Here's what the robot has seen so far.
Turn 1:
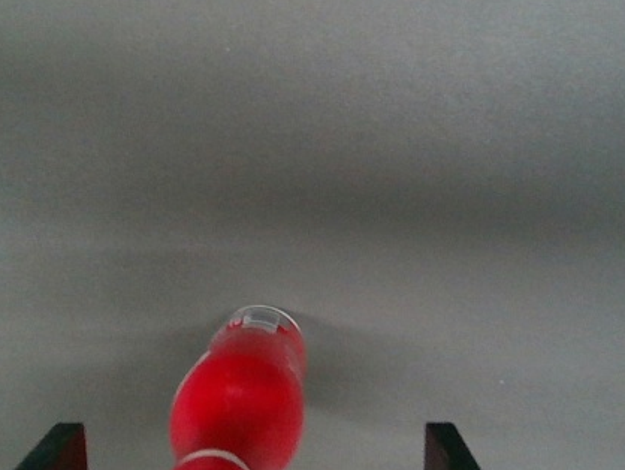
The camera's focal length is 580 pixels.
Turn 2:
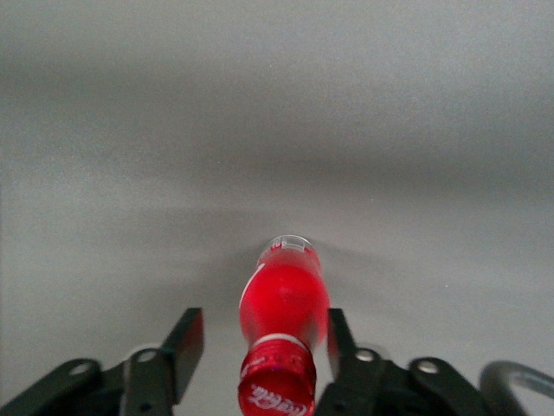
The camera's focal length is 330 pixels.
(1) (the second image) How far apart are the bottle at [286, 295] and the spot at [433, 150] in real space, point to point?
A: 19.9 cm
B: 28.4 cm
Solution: A
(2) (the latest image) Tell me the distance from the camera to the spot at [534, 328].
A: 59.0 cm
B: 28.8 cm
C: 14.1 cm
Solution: B
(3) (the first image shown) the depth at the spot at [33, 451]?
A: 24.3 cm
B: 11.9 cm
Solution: B
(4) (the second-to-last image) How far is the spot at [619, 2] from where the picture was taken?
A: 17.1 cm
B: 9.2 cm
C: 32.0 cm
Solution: C
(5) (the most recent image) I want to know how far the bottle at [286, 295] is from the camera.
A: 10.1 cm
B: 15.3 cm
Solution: B
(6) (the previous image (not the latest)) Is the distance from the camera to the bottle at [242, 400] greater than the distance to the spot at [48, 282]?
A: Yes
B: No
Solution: B
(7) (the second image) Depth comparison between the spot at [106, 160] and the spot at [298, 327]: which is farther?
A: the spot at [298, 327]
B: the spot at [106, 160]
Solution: B
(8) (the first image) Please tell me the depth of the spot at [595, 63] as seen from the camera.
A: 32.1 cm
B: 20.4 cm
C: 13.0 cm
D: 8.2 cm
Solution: A
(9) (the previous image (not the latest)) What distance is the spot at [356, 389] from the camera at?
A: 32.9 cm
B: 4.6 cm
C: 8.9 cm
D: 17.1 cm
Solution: A
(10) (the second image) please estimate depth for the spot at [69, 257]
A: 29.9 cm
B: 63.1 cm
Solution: A
